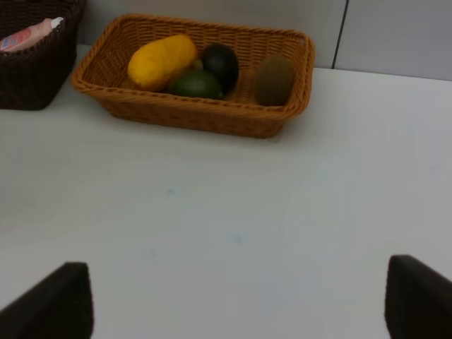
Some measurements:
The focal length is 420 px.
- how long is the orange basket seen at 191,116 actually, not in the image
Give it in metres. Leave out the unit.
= 0.299
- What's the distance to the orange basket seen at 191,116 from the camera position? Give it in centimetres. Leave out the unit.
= 53.4
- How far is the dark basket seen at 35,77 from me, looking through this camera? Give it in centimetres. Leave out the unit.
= 54.6
